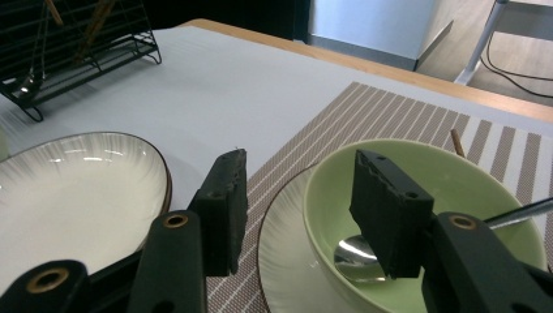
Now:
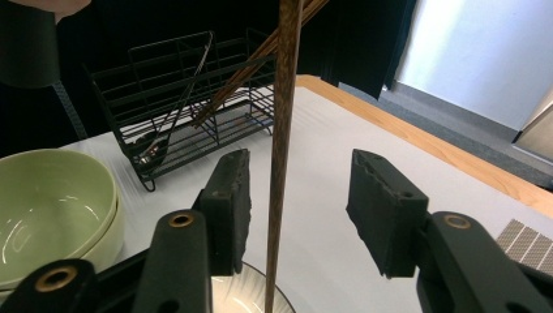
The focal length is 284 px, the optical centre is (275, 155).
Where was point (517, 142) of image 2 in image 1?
[417, 70]
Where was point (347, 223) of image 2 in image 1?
[223, 109]
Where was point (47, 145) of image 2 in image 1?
out of view
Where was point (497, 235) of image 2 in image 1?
[341, 93]
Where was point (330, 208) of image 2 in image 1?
[209, 102]
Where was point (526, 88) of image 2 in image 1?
[414, 20]
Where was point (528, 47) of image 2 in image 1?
out of view
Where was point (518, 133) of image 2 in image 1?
[416, 62]
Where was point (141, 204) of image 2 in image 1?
[30, 132]
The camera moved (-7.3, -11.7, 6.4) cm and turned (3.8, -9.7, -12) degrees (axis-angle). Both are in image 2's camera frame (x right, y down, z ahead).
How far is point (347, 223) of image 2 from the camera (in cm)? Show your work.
In image 1: (223, 109)
Lens distortion: small
With the camera's turn undone = (223, 109) rotated by (-3.8, 9.7, 12) degrees = (280, 124)
Shift in y = 124 - 223 = -99 px
Pixels from centre = 124 - 155 = -31 px
Depth = (focal length * move down - pixels from centre * move ahead) / shift = (284 * (-11.7) - (-31) * 6.4) / (-99) = (-3322.8 - (-198.4)) / (-99) = -3124.4 / (-99) = 31.6 cm
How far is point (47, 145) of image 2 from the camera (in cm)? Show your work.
In image 1: out of view, so can't triangulate
Depth by eye ~ 99.3 cm
